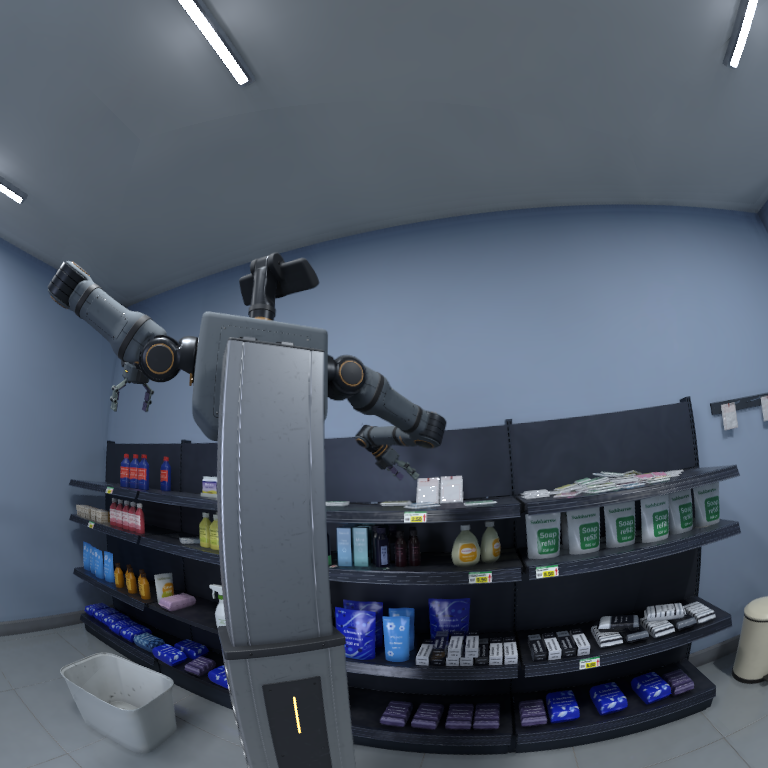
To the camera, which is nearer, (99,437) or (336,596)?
(336,596)

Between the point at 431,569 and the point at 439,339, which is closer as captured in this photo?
the point at 431,569

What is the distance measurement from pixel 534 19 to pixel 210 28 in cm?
110.0

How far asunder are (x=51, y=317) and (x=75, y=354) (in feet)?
1.151

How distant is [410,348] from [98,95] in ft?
6.223

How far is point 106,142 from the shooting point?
103.6 centimetres

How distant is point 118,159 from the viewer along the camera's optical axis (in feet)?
3.793

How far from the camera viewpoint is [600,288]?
155.5 cm

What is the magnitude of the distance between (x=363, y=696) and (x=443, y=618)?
60.3cm

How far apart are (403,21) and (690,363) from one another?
1924 mm

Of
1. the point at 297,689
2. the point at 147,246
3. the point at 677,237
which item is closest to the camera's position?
the point at 297,689

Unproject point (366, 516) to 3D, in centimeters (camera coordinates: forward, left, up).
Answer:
(119.7, 6.1, -46.1)

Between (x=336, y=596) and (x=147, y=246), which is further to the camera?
(x=147, y=246)

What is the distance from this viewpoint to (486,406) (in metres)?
1.585

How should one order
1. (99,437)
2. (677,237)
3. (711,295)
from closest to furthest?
(711,295) < (677,237) < (99,437)

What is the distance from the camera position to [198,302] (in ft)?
7.394

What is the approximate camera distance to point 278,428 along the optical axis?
1.822ft

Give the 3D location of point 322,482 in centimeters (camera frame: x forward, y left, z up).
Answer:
(56.9, 10.1, -16.1)

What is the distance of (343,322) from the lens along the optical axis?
1.885 metres

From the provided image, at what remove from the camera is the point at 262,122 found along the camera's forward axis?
3.864ft

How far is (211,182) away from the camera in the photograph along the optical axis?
1.467 metres

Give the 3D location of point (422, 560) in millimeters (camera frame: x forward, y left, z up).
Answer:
(1278, -149, -683)

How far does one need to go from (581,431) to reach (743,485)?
40.86 inches
